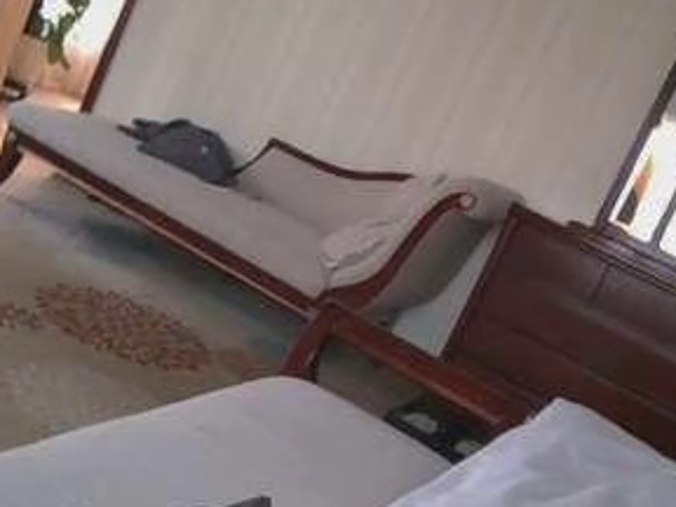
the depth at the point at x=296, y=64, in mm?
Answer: 4080 millimeters
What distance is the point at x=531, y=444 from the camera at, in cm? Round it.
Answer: 140 centimeters
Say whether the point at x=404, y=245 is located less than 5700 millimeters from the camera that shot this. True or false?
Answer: true
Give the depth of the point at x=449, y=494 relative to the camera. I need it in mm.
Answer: 1140 millimeters
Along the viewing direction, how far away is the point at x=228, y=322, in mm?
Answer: 3434 millimeters
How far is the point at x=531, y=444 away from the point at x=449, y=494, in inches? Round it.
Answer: 12 inches
